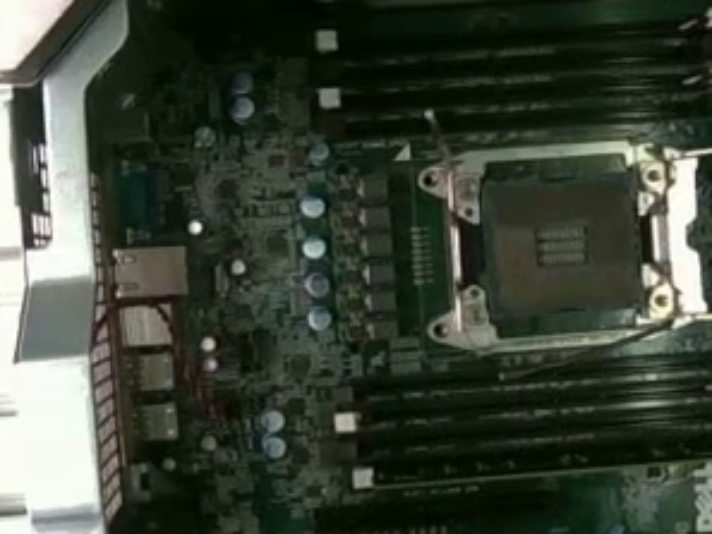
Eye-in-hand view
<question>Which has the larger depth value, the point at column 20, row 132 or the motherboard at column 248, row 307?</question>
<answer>the motherboard at column 248, row 307</answer>
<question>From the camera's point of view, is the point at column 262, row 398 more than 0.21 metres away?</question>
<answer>yes</answer>
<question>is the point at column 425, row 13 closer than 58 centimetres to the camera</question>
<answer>yes</answer>
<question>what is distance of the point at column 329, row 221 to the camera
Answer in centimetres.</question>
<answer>approx. 35.2 centimetres</answer>
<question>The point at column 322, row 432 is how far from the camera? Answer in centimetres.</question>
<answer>approx. 35.2 centimetres</answer>
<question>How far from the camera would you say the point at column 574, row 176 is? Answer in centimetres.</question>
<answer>approx. 35.9 centimetres</answer>
